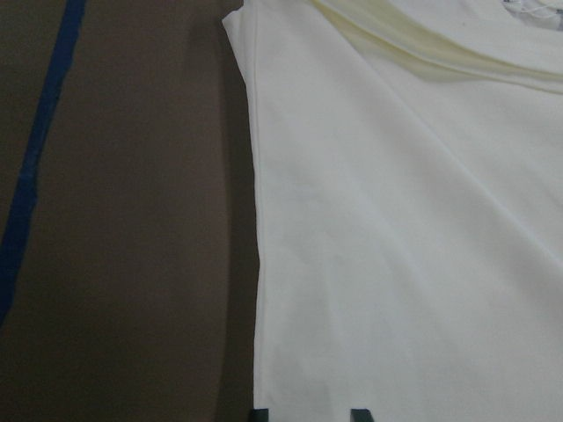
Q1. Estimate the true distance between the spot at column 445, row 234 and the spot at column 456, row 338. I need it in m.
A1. 0.054 m

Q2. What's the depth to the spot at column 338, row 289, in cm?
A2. 19.9 cm

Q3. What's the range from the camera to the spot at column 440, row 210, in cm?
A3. 22.6 cm

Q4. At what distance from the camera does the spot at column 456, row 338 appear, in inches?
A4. 8.2 in

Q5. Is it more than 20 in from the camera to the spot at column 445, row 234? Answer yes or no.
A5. No

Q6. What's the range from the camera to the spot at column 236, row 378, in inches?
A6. 7.1 in

